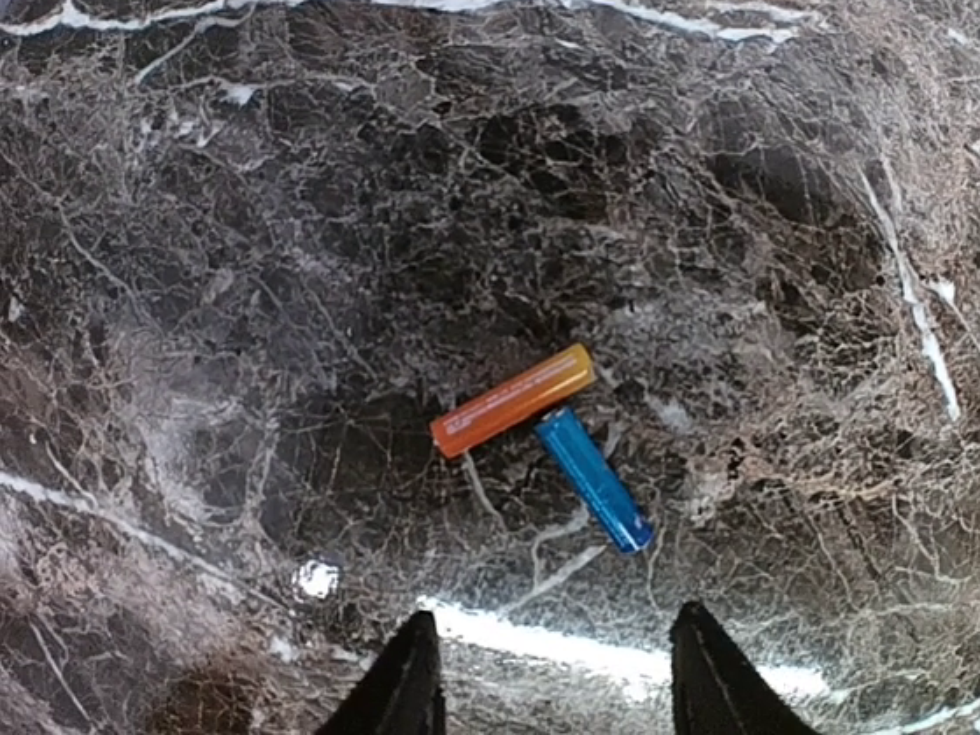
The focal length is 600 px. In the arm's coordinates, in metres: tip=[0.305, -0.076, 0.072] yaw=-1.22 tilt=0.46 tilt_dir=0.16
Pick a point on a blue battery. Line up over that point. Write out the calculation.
Blue battery: pixel (561, 432)
Where the gripper would land: (536, 528)
Gap right in the picture ≈ 0.007 m
Gap up in the picture ≈ 0.027 m
Picture right, in the arm's axes = (cos(yaw), sin(yaw)) = (cos(-1.22), sin(-1.22)) = (0.344, -0.939)
Picture up, in the arm's axes = (-sin(yaw), cos(yaw)) = (0.939, 0.344)
Move = gap right · picture right + gap up · picture up = 0.007 · (0.344, -0.939) + 0.027 · (0.939, 0.344) = (0.028, 0.003) m
New position = tip + move = (0.305, -0.076) + (0.028, 0.003) = (0.333, -0.073) m
Distance to move = √(0.028² + 0.003²) = 0.028 m
Lined up already (within 0.02 m)? 0.028 ≥ 0.02, so no
